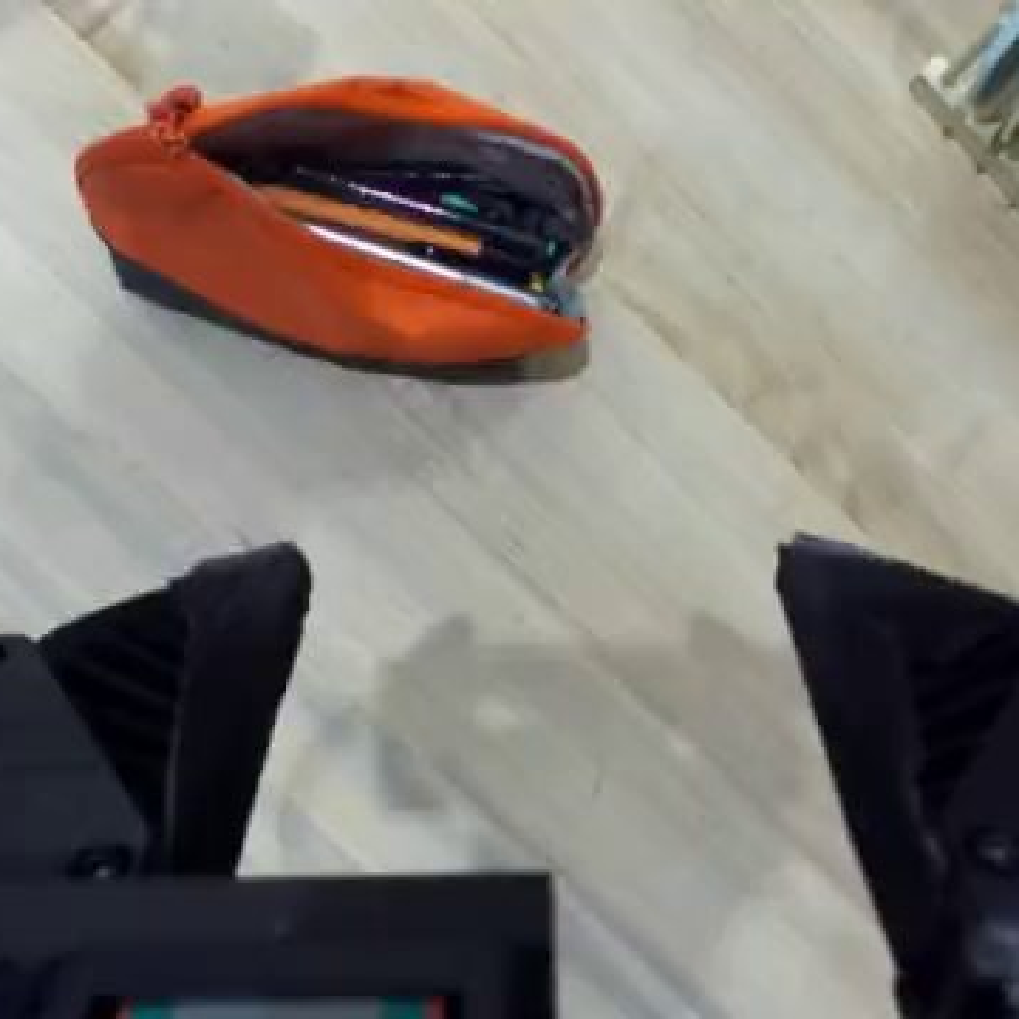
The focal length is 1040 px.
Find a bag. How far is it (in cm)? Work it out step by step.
Pixel: (326, 242)
Edge pixels: (80, 191), (598, 250)
Size in the image = sqrt((598 - 80)**2 + (250 - 191)**2) = 521 px
True size ~ 22.6 cm
Depth = focal length * true size / size in the image = 1040 * 22.6 / 521 = 45.1 cm
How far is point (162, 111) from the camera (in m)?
0.409
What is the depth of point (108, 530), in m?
0.486
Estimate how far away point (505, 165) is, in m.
0.436
